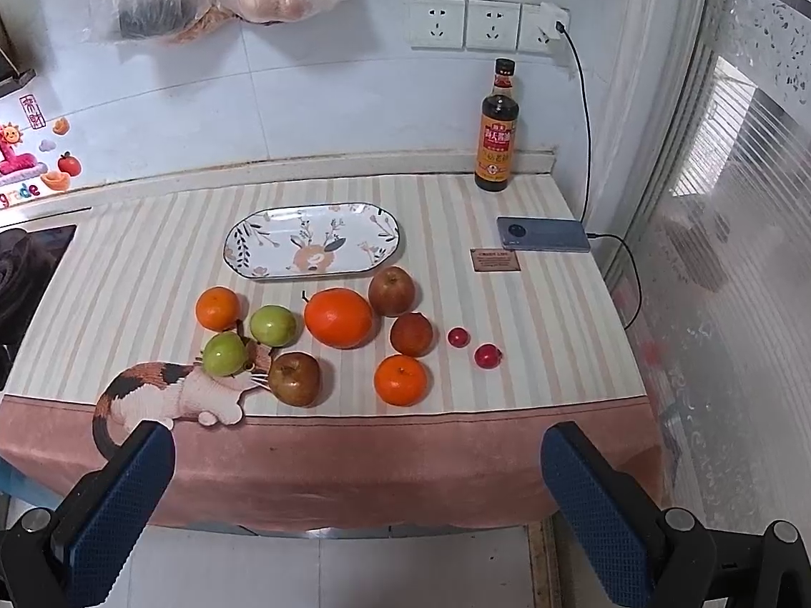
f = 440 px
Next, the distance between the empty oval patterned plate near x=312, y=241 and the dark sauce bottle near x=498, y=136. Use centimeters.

about 35.1 cm

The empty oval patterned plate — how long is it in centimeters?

about 27.9 cm

